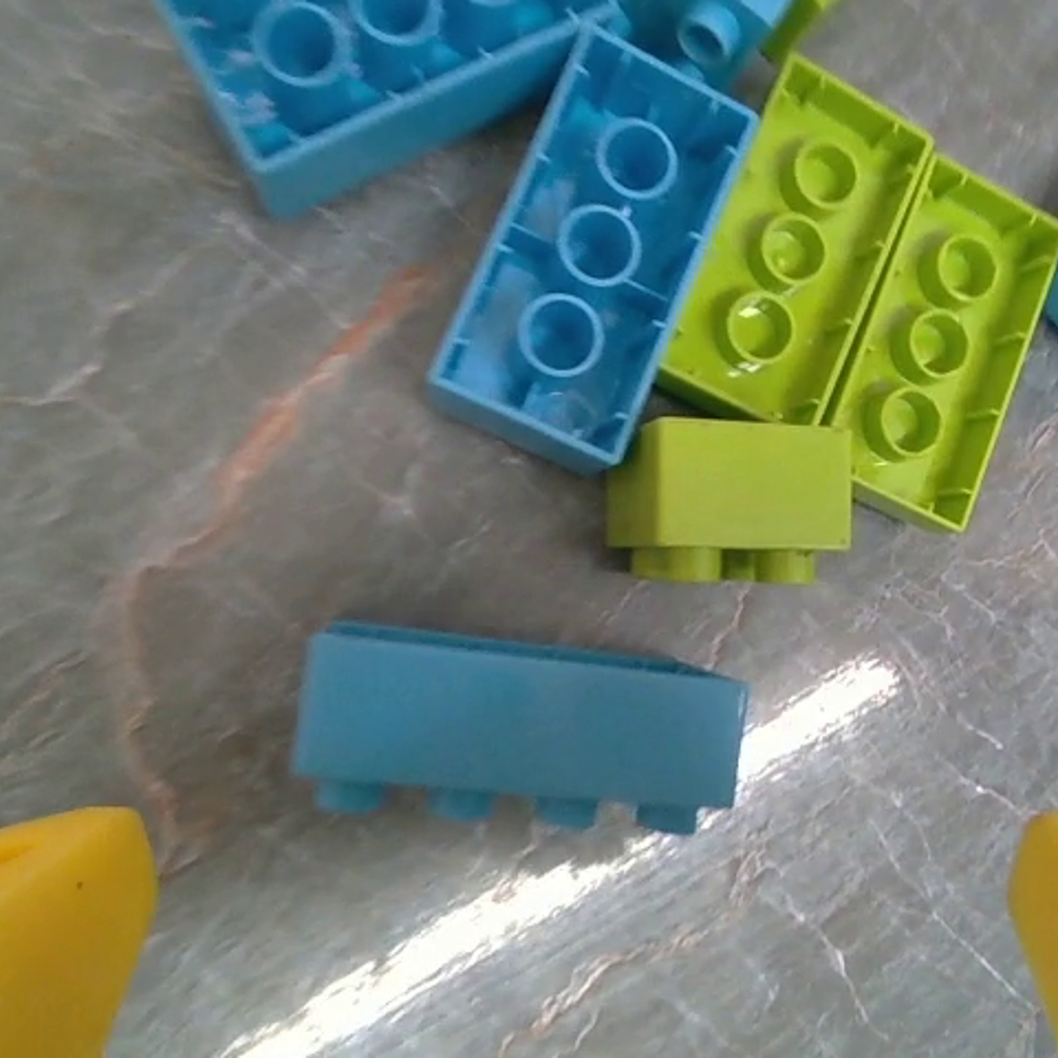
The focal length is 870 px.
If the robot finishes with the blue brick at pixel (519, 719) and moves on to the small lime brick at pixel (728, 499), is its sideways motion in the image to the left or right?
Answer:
right
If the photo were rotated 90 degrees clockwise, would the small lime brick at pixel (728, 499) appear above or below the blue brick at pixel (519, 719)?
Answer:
below
